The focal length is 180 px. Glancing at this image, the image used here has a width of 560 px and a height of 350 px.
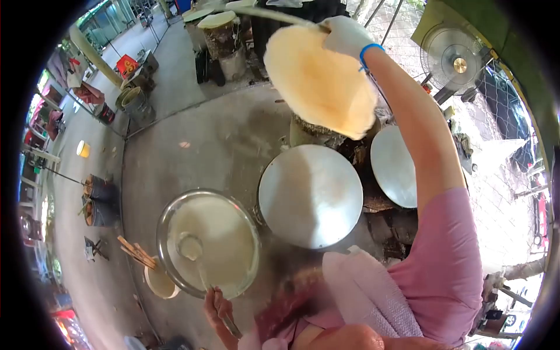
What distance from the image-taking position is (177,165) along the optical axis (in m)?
1.474

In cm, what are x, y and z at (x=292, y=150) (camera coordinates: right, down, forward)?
(-0.5, -13.7, 67.8)

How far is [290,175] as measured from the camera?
25.87 inches

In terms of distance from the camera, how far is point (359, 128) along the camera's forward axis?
0.444m

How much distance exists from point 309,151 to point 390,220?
2.813 ft

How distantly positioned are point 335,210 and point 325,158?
8.04 inches

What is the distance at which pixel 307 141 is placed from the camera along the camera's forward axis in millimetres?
947

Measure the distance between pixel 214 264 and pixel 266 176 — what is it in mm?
460

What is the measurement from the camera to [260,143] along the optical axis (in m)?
1.509

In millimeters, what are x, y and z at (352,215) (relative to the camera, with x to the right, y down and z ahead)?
(224, 109, 649)

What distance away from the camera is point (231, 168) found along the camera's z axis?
144.5cm

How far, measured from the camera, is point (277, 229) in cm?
62.3

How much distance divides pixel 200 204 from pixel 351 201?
64.1 centimetres

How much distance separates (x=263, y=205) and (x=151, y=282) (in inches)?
38.27

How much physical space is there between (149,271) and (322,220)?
107.0 centimetres

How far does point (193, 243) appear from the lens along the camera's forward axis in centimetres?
44.7

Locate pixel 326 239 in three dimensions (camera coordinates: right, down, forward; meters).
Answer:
(0.119, 0.194, 0.624)

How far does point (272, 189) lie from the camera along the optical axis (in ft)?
2.128
